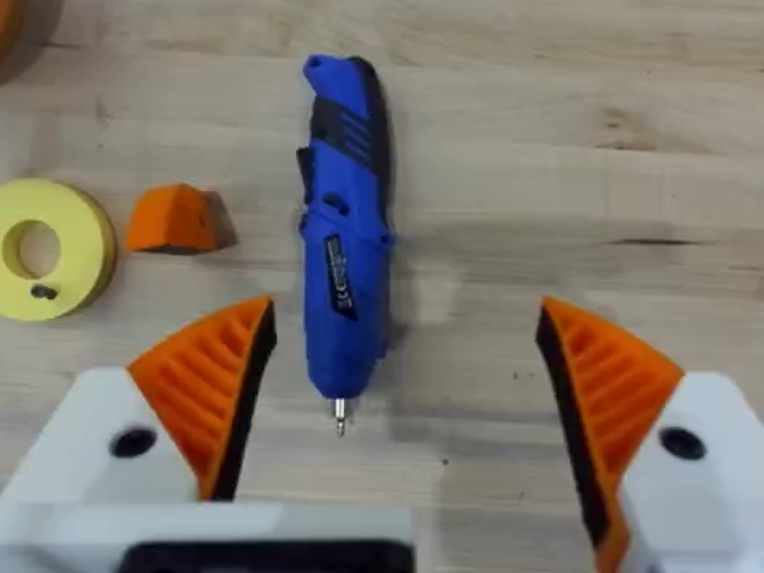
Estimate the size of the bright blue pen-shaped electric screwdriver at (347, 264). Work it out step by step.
Real size ≈ 21.9 cm
Edge pixels: (343, 59), (350, 412)
Apparent size = sqrt((350 - 343)^2 + (412 - 59)^2) = 353 px
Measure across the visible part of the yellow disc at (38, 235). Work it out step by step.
Real size ≈ 8.7 cm
Edge pixels: (38, 180), (38, 320)
Apparent size = 320 - 180 = 140 px
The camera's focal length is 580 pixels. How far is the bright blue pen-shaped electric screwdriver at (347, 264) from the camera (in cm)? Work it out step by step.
Distance = focal length * real size / apparent size = 580 * 21.9 / 353 = 36.0 cm
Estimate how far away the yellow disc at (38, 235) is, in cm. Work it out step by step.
Distance = focal length * real size / apparent size = 580 * 8.7 / 140 = 36.0 cm
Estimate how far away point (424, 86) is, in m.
0.376
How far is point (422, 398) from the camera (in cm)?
37.8
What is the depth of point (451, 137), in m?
0.377
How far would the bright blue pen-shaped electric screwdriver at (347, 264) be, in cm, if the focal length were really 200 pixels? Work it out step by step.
Distance = focal length * real size / apparent size = 200 * 21.9 / 353 = 12.4 cm
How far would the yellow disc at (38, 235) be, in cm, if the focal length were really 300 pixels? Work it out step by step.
Distance = focal length * real size / apparent size = 300 * 8.7 / 140 = 18.6 cm
